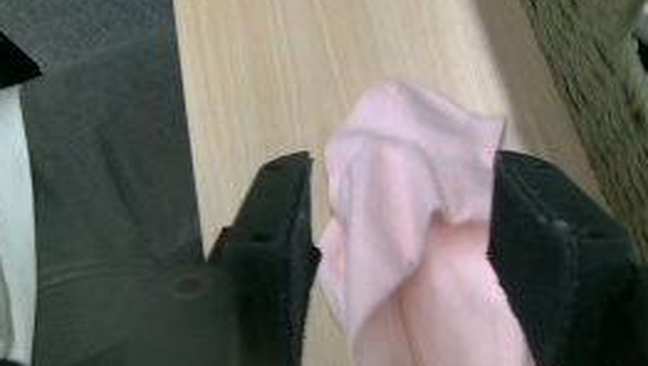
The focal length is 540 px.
Comparing point (260,275) with point (191,8), the object at greater depth is point (191,8).
The camera is separated from point (90,16) by 1.20 m.
The straight-line distance between point (107,8) and point (90,16) is 0.04 m.
